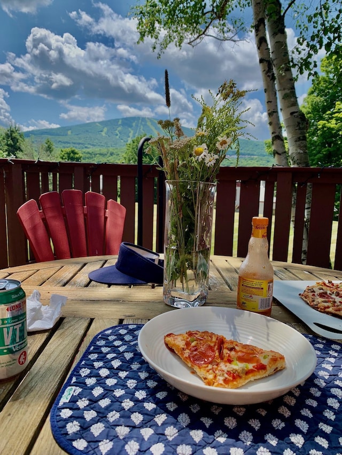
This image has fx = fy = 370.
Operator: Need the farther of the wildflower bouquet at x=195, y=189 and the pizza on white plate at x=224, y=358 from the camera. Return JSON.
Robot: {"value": "wildflower bouquet"}
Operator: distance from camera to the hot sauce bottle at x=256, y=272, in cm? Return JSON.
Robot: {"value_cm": 59.4}
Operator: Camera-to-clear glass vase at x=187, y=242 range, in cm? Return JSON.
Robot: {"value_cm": 63.2}
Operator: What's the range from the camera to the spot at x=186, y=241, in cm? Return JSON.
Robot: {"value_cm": 63.3}
